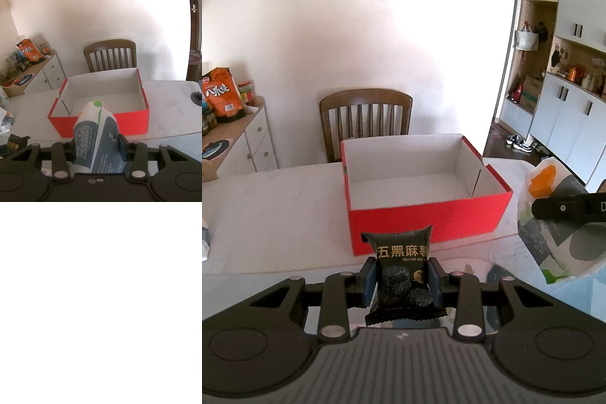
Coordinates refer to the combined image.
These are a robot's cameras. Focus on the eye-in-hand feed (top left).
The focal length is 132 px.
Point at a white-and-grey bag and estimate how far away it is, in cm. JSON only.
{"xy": [96, 137], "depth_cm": 11.0}
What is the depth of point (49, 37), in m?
1.049
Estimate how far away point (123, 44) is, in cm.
99.8
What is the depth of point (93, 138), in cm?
10.9
